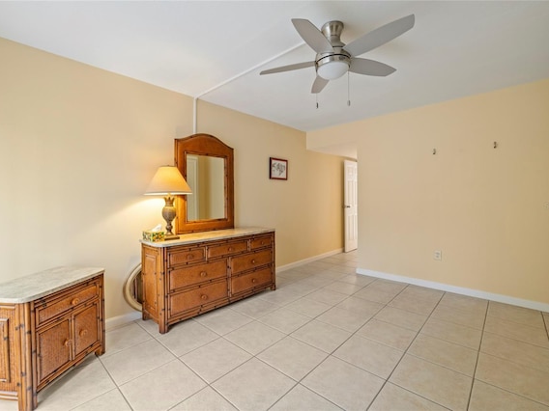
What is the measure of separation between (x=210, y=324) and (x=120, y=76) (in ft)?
8.53

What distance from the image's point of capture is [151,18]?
1715 mm

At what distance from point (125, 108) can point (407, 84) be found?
2.98 metres

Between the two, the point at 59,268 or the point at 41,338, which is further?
the point at 59,268

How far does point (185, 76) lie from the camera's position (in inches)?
100

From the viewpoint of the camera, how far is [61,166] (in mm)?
2146

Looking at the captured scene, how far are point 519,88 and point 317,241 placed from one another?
11.4ft

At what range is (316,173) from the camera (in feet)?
16.3

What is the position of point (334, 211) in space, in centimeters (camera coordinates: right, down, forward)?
(129, 14, 543)

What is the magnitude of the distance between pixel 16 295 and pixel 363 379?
2197 mm

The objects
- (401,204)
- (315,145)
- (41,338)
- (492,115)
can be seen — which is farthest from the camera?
(315,145)

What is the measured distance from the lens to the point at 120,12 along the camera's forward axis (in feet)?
5.42

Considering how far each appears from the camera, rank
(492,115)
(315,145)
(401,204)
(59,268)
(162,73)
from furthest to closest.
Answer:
(315,145) > (401,204) > (492,115) > (162,73) > (59,268)

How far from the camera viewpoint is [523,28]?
189 cm

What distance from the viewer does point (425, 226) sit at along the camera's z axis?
11.4 feet

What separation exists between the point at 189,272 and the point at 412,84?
3069mm

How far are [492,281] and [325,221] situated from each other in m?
2.70

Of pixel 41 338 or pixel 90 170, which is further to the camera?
pixel 90 170

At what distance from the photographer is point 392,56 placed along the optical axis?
222 cm

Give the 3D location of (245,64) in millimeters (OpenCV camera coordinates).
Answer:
(-265, -1310, 2325)

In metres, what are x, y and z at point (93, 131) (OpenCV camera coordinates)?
(-1.68, -0.69, 2.31)

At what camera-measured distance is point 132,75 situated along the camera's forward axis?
2502mm

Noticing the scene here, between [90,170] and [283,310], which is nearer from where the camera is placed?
[90,170]
